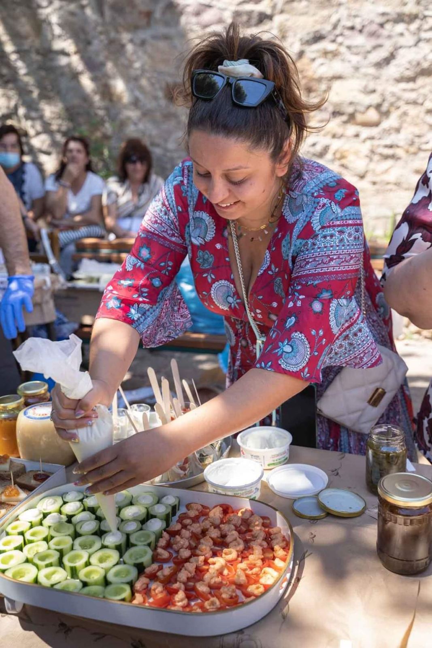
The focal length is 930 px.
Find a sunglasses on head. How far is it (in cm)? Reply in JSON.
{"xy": [239, 89], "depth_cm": 150.7}
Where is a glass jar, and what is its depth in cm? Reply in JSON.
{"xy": [384, 454], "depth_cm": 151.1}
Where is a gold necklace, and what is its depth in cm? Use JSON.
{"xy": [265, 225], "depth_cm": 167.6}
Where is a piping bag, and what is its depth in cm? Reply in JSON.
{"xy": [75, 389], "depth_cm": 138.7}
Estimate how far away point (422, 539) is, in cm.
133.4
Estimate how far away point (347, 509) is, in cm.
148.7
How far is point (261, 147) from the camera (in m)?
1.521
